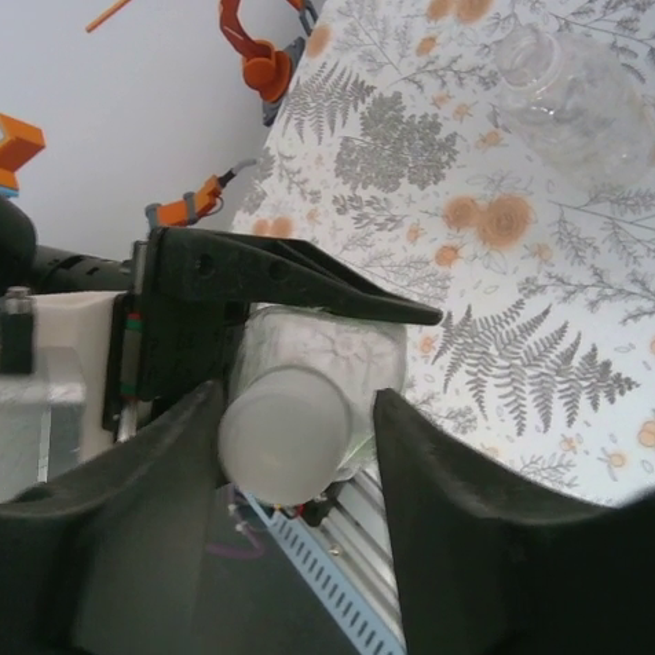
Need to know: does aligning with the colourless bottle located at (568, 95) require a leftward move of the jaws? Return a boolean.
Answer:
False
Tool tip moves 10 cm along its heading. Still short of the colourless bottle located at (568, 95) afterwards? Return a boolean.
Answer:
True
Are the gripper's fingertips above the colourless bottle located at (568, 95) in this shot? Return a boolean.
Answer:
False.
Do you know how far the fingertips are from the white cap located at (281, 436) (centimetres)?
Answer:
1.6 cm.
